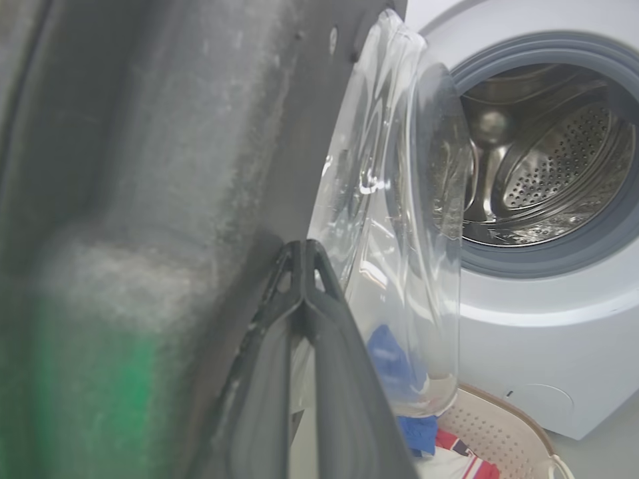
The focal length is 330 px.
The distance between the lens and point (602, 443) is 65 cm.
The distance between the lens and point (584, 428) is 60 cm.
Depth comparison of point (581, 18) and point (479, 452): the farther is point (479, 452).
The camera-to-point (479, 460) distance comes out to 49 cm.
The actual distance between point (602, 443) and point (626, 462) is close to 5 cm.
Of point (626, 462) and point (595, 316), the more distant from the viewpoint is point (626, 462).
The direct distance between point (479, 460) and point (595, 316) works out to 28 cm.
